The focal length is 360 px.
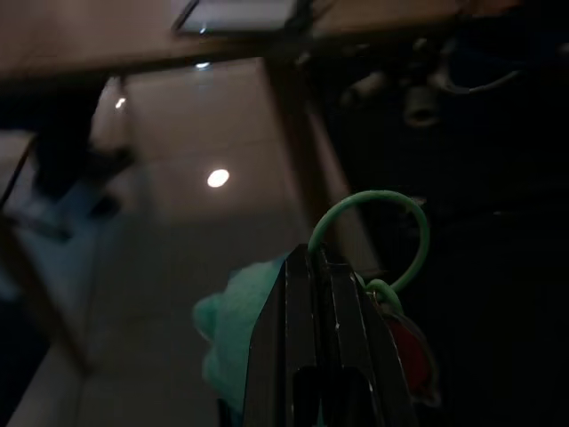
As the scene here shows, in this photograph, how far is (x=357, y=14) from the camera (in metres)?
0.258

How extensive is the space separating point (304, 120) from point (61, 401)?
2.779ft

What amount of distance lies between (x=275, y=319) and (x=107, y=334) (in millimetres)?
966

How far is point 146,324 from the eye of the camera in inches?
35.15

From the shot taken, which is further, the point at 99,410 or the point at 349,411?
the point at 99,410

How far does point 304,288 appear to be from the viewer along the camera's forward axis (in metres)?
0.083

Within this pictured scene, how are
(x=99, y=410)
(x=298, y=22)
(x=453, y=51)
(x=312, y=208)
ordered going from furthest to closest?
1. (x=453, y=51)
2. (x=99, y=410)
3. (x=312, y=208)
4. (x=298, y=22)

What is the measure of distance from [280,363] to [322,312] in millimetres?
16

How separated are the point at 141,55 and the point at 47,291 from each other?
60.7 cm

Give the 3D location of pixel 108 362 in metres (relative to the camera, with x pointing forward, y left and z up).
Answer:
(0.849, 0.427, -0.360)

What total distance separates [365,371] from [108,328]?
981mm

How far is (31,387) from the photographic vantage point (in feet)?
2.726

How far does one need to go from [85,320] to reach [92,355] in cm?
9.5

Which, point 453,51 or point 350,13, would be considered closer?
point 350,13

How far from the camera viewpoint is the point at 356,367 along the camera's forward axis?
0.066 m

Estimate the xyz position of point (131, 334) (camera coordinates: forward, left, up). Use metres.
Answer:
(0.881, 0.384, -0.302)

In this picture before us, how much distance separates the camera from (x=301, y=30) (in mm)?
246

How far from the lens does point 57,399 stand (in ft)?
2.671

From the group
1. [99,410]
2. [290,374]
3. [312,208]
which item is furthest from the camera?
[99,410]

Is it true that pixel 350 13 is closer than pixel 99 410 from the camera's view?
Yes

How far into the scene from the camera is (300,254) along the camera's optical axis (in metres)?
0.097

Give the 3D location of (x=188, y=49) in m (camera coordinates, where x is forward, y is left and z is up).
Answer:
(0.253, 0.069, 0.116)

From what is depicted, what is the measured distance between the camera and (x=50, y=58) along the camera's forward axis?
267mm
